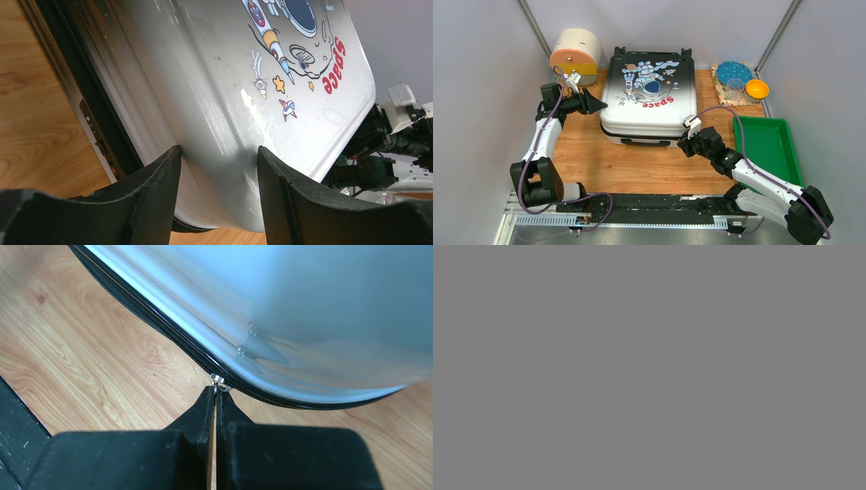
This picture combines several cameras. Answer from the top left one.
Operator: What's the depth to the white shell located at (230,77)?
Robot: 15.0cm
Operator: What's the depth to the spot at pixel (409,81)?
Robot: 70.4cm
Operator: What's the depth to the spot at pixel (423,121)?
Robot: 36.3cm
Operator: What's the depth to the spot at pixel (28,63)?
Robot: 26.6cm
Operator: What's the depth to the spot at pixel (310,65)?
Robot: 23.3cm
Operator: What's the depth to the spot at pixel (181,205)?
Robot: 18.1cm
